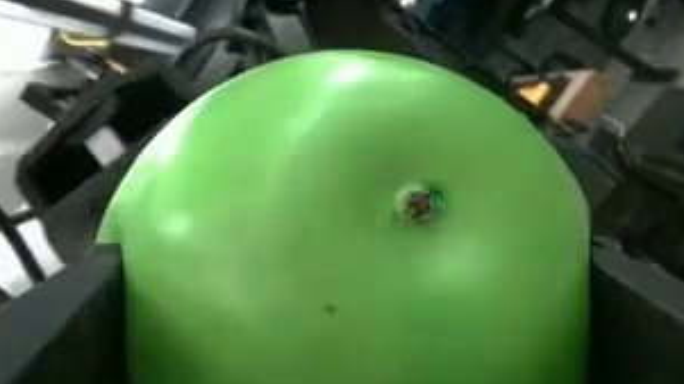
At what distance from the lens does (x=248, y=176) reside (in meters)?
0.091

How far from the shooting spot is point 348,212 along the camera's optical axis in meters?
0.090

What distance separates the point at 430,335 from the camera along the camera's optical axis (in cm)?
8.7

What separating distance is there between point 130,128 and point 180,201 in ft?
0.527

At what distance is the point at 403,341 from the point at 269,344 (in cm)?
1.6

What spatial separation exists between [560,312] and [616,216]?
44.0 centimetres

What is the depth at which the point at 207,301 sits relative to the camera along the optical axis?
3.45 inches

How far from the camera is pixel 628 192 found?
0.500 m

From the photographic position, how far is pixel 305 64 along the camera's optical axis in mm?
102

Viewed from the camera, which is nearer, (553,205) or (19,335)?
(19,335)

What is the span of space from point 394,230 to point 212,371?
1.08 inches

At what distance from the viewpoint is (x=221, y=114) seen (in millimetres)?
98

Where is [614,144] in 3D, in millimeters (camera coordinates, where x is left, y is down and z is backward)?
(-188, -34, -521)

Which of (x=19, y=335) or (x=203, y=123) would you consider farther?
(x=203, y=123)

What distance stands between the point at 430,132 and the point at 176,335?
41 millimetres

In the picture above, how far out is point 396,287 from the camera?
88 mm

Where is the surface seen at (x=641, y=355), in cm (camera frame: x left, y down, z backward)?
(-3.5, 1.9, -8.9)

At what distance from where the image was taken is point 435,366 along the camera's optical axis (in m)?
0.087

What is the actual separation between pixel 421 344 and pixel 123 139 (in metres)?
0.179

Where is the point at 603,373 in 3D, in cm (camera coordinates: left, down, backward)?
(-3.3, 2.3, -9.8)
